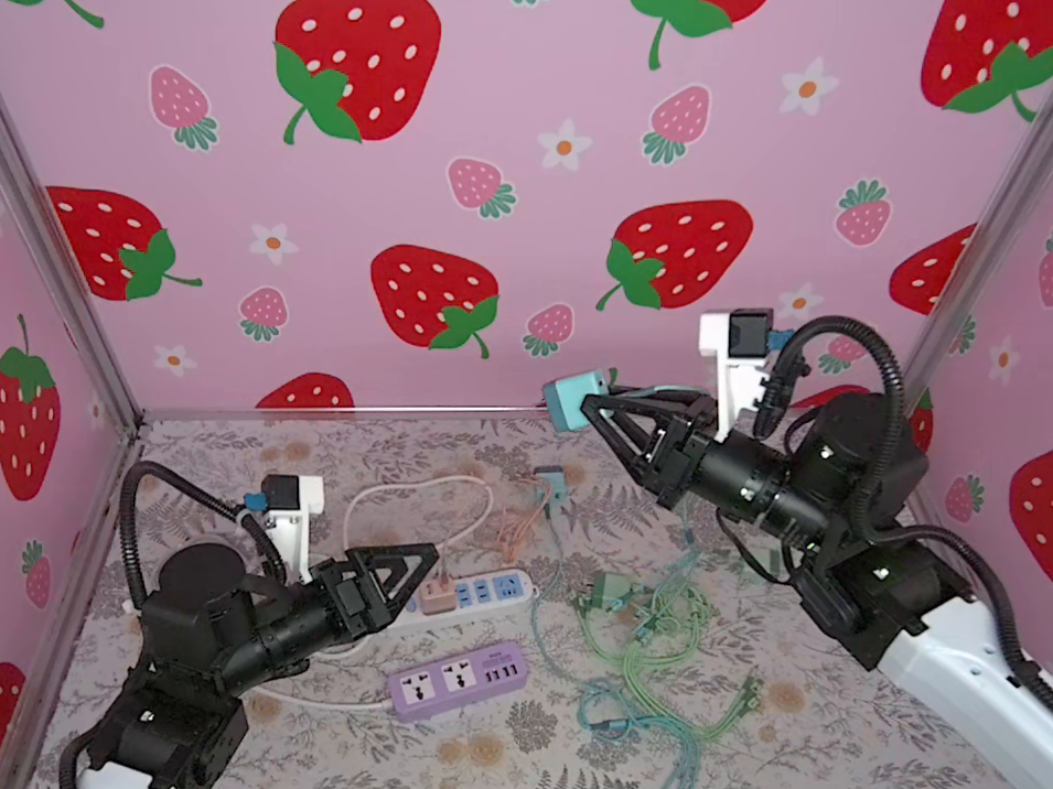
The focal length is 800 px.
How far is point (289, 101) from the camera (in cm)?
91.9
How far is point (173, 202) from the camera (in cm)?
100.0
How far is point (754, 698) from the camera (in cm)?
94.3
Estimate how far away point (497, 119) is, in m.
0.932
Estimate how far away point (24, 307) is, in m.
1.017
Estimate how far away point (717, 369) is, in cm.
56.7
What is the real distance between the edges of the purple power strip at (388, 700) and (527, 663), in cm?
16.6
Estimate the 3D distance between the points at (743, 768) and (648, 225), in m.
0.672
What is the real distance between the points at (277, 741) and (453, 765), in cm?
20.3
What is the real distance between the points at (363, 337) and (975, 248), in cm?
82.4
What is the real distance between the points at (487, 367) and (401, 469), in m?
0.206
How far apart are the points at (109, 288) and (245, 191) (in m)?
0.254
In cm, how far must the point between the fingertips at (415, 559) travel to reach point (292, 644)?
13.6
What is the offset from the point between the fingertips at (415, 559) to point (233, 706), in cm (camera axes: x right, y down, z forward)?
-11.7, 9.1, -14.0
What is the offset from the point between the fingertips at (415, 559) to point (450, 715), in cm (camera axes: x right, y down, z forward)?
2.5, 20.1, 23.0
